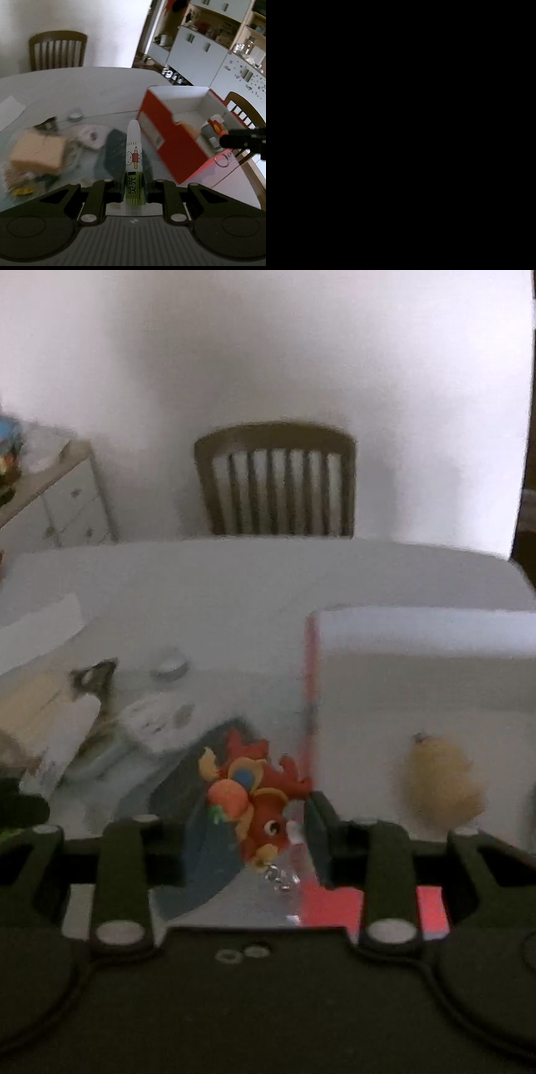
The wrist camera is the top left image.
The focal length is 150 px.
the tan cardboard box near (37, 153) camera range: 22.2 centimeters
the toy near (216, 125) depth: 18.8 centimeters
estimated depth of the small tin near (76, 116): 35.7 centimeters
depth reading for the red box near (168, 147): 32.3 centimeters
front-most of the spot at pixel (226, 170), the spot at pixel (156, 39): the spot at pixel (226, 170)
